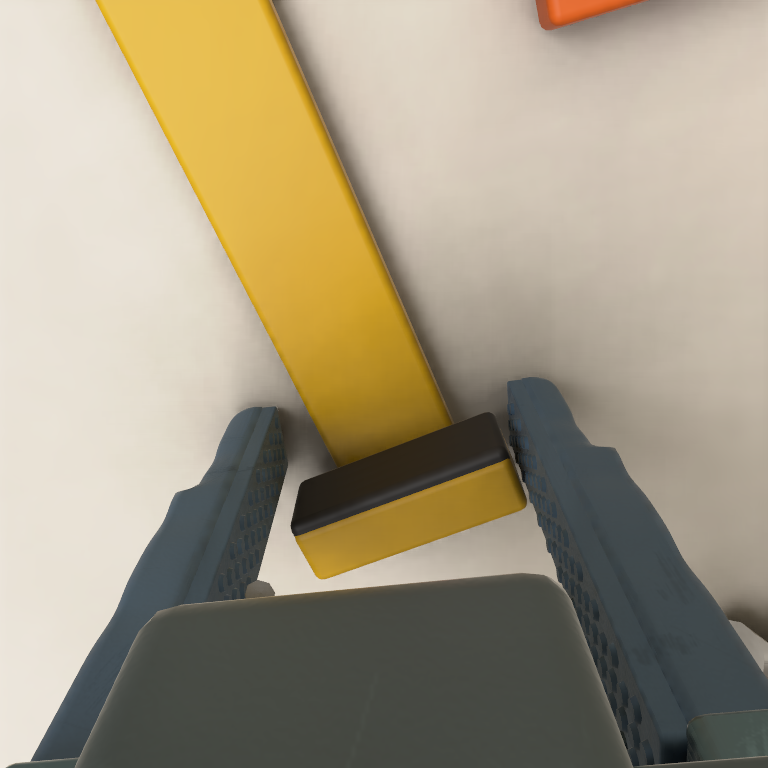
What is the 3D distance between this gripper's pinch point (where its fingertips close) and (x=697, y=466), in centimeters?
7.7

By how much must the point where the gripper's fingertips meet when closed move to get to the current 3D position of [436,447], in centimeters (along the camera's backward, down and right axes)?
(1.7, 0.4, 0.9)

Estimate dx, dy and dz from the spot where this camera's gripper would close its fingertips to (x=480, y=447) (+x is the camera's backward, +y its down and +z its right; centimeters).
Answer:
(2.4, 0.4, 1.8)

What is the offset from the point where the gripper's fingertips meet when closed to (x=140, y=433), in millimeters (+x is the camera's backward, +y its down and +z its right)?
(-1, 3, -63)

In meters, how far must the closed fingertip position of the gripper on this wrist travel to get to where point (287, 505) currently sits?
0.036

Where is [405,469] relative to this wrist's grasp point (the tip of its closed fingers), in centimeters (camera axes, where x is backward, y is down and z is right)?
(2.0, 0.9, 0.2)

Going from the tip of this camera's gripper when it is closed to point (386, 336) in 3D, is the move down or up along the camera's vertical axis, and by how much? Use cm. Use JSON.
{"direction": "up", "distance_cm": 2.0}

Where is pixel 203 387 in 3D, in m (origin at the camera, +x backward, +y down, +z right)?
(-0.165, 0.001, -0.043)

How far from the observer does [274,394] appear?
166 mm

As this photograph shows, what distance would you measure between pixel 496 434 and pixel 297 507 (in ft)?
0.155

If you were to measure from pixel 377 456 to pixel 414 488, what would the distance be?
0.060 feet

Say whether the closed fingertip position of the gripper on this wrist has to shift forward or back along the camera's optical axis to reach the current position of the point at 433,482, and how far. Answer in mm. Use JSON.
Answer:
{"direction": "back", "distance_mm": 25}

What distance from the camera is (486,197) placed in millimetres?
148

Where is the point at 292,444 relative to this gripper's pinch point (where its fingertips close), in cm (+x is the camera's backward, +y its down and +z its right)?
(-0.2, 0.5, -2.5)

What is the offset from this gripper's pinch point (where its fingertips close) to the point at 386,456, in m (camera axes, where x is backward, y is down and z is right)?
(0.010, 0.007, -0.002)

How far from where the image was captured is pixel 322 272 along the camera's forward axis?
5.75 inches

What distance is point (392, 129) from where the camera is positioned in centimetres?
14.2

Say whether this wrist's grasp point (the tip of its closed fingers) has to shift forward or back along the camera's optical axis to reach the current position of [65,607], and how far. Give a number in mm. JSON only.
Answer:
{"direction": "forward", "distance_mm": 22}

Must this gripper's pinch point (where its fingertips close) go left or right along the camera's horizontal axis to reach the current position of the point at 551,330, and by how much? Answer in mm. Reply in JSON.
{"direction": "right", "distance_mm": 36}

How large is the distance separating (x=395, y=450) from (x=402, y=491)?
0.016 metres
